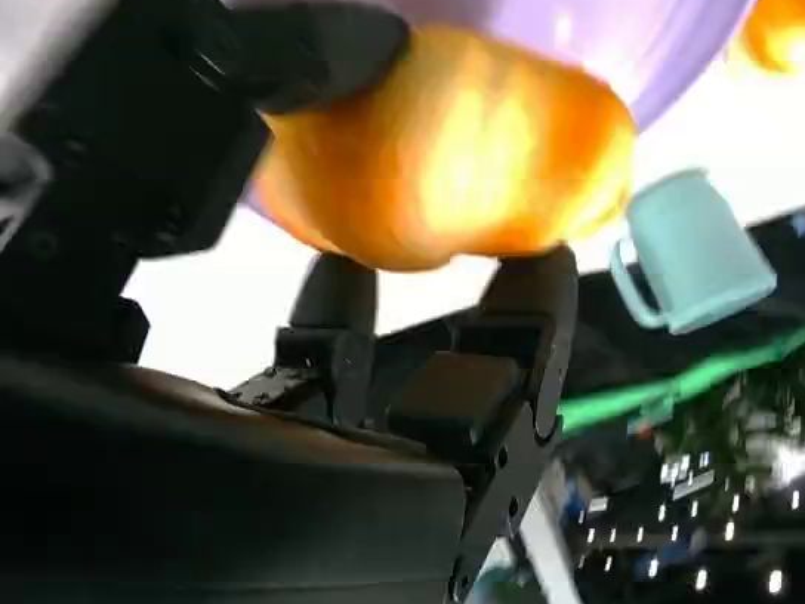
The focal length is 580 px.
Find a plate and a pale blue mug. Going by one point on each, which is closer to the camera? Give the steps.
Plate: pixel (623, 11), depth ≈ 21.9 cm
Pale blue mug: pixel (688, 255), depth ≈ 39.3 cm
Depths: 21.9 < 39.3
Closer to the camera: plate
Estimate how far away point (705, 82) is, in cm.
29.7
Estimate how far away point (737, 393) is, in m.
3.975
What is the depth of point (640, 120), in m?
0.265
